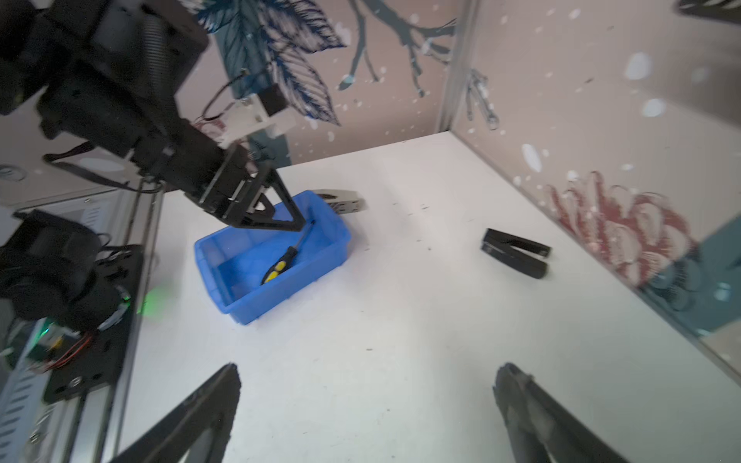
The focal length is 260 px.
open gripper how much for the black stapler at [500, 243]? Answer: 5 centimetres
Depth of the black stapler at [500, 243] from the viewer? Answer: 43 centimetres
